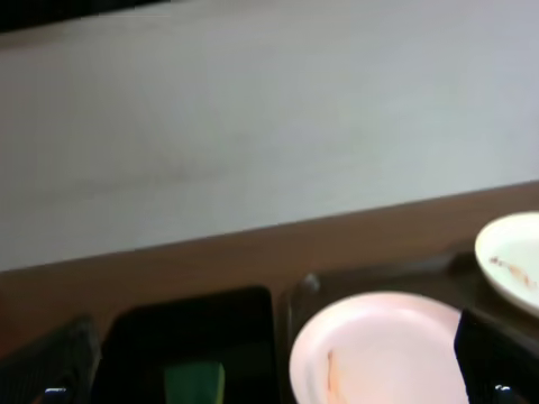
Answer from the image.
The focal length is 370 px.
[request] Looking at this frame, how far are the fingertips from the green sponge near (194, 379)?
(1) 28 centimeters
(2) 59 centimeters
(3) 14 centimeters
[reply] 1
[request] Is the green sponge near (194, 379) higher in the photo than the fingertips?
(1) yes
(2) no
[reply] 2
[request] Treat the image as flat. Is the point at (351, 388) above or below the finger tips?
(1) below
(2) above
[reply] 1
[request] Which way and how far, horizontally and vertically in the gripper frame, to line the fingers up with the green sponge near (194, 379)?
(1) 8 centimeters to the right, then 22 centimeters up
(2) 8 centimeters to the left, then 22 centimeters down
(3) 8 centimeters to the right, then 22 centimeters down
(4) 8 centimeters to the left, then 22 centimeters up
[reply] 2
